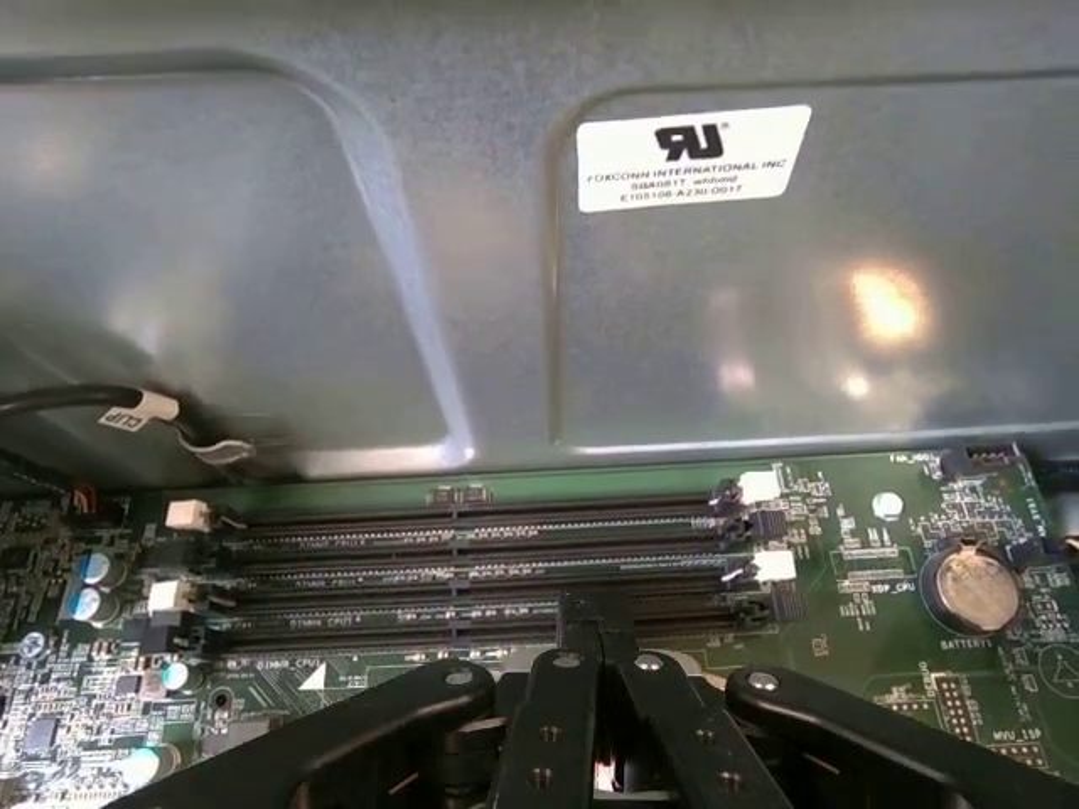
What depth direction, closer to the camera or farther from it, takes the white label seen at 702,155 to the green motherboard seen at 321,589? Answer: Farther.
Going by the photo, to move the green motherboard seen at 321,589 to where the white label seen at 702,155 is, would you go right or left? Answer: Right.
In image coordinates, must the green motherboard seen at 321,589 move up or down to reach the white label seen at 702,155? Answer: Up.
